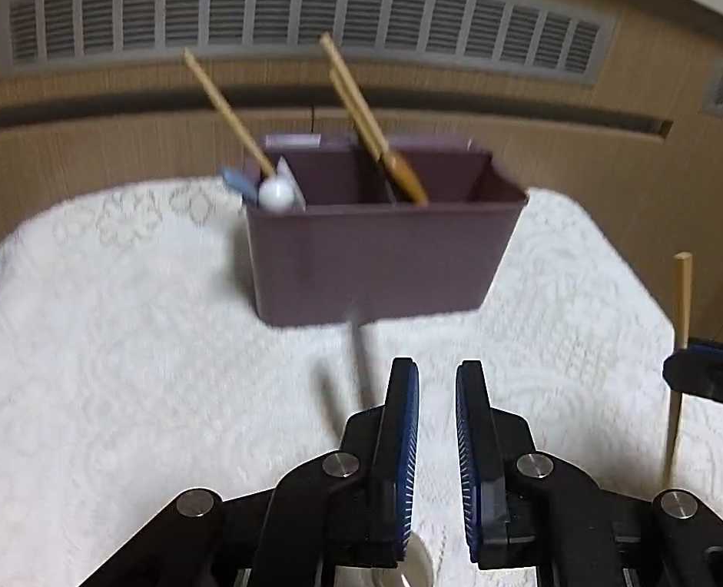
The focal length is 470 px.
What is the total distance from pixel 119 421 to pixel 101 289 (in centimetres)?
12.1

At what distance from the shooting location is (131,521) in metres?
0.22

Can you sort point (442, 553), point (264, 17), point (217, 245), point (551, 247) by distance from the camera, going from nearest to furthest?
point (442, 553) < point (264, 17) < point (217, 245) < point (551, 247)

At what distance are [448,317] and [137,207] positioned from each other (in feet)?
0.94

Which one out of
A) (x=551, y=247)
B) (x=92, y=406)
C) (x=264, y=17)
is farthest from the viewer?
(x=551, y=247)

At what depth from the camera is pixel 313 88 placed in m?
0.38

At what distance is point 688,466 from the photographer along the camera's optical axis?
26.3 cm

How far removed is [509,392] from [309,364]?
13.7cm

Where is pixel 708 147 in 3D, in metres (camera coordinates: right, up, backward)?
(0.476, 0.196, -0.501)

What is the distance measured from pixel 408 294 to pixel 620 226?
41.1 cm

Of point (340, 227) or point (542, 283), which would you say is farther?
point (542, 283)

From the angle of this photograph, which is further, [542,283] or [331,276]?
[542,283]

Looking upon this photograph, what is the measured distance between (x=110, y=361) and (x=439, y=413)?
224 millimetres

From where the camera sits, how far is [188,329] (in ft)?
1.05

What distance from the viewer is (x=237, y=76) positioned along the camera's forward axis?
13.89 inches

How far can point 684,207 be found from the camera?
1.892ft

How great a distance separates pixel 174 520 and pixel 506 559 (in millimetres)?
56

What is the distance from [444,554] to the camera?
0.23m

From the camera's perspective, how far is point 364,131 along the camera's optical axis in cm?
31.0

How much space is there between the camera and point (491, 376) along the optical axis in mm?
319

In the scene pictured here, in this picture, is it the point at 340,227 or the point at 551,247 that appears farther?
the point at 551,247

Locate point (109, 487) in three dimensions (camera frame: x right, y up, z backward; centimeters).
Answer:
(-14.9, -11.4, -23.0)

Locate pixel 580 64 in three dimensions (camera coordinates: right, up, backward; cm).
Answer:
(21.5, 22.8, -39.6)
